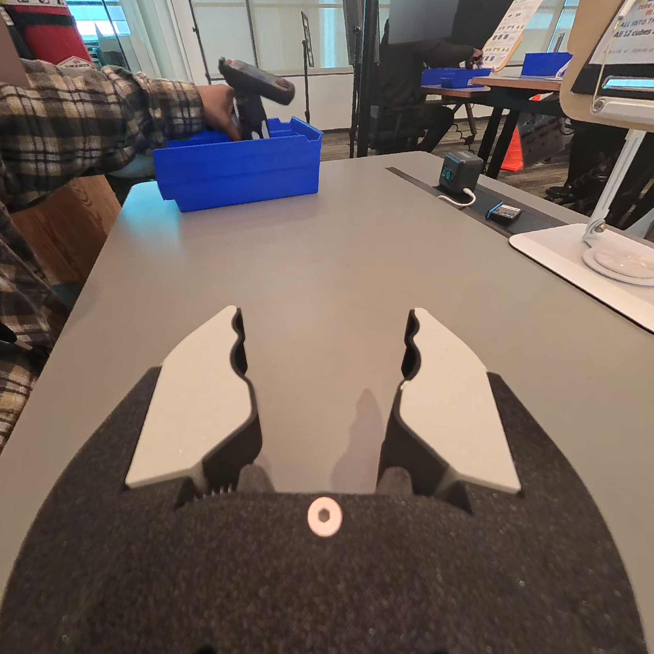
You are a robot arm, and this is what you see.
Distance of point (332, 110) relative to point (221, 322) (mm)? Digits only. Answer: 5671
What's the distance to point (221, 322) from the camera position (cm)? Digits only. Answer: 10.9
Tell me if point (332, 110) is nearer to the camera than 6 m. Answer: yep
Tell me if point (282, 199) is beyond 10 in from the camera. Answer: yep
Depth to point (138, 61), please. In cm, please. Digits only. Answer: 339.8
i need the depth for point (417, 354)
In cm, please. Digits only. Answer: 9.5
